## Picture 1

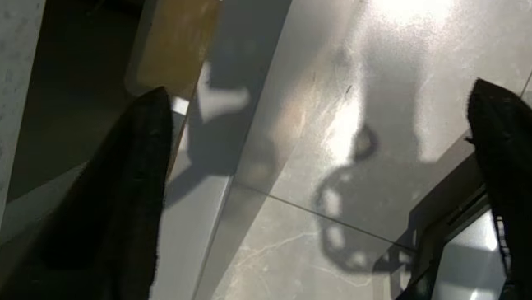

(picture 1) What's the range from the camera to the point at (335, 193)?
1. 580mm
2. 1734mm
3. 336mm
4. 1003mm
4
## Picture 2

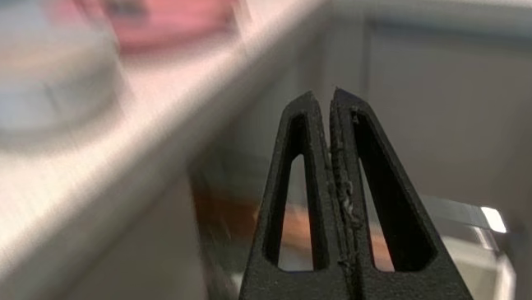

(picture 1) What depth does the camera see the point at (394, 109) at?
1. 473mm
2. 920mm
2
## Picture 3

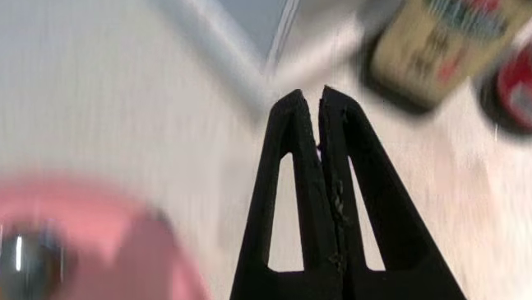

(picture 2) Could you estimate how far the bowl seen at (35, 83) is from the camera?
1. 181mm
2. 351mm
2
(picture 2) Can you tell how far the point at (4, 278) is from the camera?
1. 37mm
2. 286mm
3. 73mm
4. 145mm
2
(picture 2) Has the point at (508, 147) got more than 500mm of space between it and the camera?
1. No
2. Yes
2
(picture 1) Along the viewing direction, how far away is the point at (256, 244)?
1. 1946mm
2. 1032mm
2
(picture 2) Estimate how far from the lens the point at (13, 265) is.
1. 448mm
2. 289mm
2
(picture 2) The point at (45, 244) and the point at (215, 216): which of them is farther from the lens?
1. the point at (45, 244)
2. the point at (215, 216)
2
